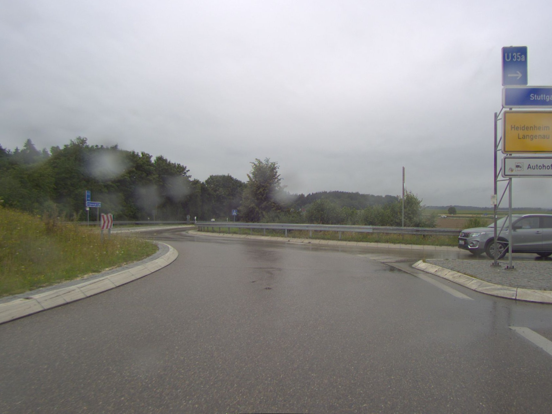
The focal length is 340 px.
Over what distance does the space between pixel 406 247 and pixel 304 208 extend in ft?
35.4

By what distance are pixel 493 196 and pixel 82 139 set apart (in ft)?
178

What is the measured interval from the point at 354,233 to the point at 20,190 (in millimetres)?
40419

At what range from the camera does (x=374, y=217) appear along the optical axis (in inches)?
840

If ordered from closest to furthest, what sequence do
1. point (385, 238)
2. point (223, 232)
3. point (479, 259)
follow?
point (479, 259), point (385, 238), point (223, 232)

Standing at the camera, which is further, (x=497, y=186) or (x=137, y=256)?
(x=137, y=256)

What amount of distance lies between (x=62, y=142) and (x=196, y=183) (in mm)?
25527

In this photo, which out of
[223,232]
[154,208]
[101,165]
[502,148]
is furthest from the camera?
[154,208]

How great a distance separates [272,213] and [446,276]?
20.6 metres

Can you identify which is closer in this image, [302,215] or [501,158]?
[501,158]

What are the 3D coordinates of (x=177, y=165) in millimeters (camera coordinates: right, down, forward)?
(-20359, -8269, 69986)

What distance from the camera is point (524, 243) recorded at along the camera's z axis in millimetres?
12176

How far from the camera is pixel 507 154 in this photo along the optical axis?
8336 mm

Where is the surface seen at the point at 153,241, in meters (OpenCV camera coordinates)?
(-4.85, 1.31, 13.41)

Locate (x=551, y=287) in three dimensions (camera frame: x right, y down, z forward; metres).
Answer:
(5.05, 1.42, 6.22)

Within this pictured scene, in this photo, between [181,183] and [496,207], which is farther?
[181,183]

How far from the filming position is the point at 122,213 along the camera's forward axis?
53573mm

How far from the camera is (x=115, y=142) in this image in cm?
5486

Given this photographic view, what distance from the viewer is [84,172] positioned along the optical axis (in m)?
50.2

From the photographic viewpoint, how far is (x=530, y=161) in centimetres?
816

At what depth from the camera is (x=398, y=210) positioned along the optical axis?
855 inches

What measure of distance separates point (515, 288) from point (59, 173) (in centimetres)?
5163

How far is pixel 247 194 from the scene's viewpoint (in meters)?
29.0
